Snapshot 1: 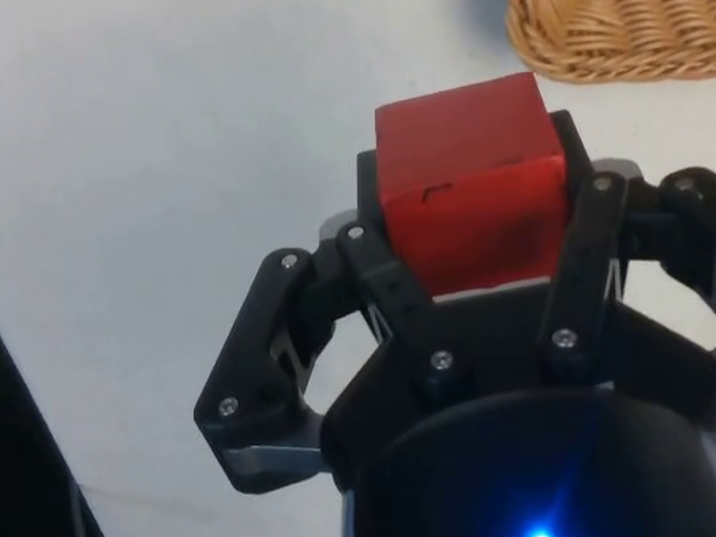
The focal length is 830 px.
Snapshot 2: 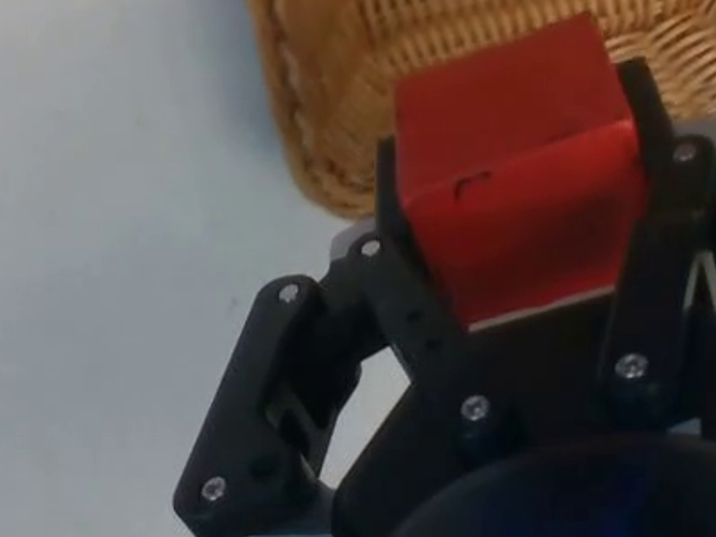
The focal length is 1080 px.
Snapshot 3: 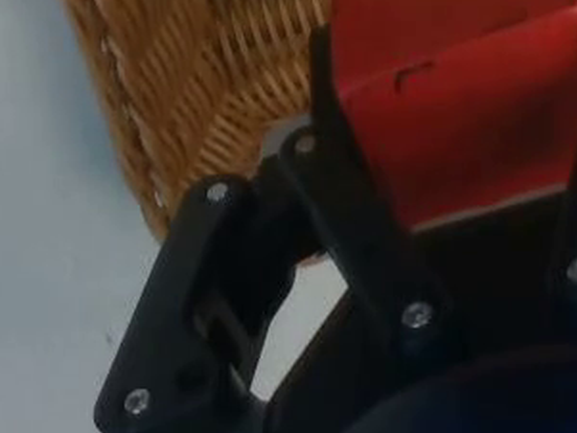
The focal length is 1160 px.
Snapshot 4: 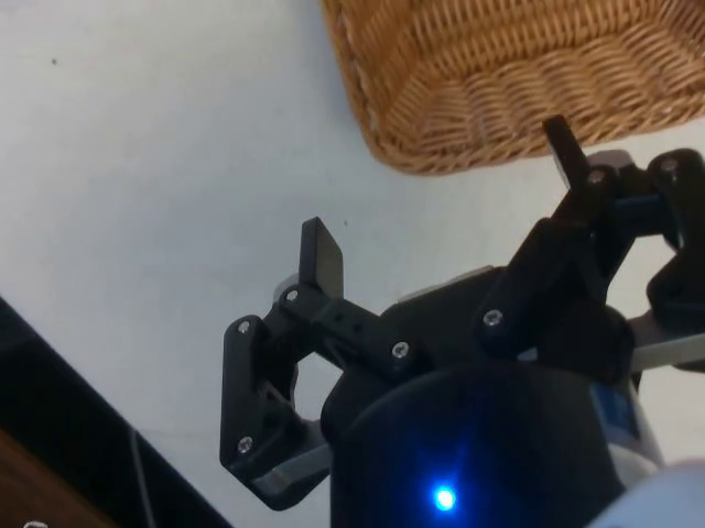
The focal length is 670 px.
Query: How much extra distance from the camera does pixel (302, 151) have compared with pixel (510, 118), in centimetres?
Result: about 7.4 cm
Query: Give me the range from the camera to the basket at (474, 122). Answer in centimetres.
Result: about 36.2 cm
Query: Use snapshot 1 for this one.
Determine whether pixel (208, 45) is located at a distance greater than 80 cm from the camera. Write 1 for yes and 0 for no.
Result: 0
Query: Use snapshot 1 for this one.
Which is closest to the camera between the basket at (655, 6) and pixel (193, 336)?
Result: the basket at (655, 6)
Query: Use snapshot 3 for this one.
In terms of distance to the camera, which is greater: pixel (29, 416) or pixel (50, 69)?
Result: pixel (29, 416)
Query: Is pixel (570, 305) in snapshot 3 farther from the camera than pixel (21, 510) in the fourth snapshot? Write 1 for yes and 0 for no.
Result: 0
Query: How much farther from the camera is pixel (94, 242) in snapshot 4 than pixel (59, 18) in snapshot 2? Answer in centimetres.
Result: 9.6 cm
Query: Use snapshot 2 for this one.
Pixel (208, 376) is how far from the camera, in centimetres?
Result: about 51.2 cm
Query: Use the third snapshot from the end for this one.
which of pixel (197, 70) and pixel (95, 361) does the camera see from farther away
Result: pixel (95, 361)
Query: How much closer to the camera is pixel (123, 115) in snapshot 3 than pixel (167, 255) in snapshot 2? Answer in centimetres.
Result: 12.2 cm
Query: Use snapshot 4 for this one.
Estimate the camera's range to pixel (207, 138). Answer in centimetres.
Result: about 42.9 cm
